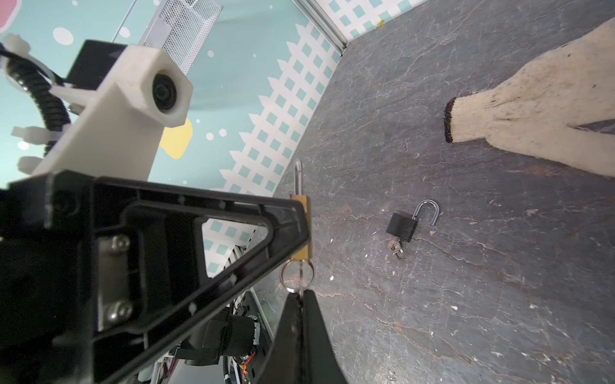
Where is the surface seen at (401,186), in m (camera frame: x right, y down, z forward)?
(0.148, 0.003, 0.322)

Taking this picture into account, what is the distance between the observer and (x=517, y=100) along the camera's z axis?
0.24 m

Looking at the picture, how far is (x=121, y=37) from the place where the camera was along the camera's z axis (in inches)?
19.14

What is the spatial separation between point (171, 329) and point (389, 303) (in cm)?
26.3

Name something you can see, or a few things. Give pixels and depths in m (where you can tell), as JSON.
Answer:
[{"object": "key", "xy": [301, 277]}, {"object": "brass padlock", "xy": [308, 233], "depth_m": 0.084}, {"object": "black padlock", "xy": [402, 226], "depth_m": 0.283}]

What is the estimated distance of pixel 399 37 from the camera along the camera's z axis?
474mm

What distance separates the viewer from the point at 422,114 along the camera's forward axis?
1.129ft

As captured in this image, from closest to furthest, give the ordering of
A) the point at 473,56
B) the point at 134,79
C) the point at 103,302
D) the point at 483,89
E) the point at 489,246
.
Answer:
1. the point at 103,302
2. the point at 134,79
3. the point at 489,246
4. the point at 483,89
5. the point at 473,56

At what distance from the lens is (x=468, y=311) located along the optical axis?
20.8cm

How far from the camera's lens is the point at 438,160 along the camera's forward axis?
0.29 m

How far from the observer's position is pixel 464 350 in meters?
0.20

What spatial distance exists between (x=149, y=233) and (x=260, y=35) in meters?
0.69

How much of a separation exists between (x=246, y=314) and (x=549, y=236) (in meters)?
0.51

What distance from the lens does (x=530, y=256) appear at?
192 millimetres

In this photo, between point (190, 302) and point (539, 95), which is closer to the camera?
point (190, 302)

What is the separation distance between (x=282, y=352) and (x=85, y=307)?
0.219 feet

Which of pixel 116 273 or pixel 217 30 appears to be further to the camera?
pixel 217 30

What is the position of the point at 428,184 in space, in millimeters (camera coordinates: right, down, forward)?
(171, 1, 291)
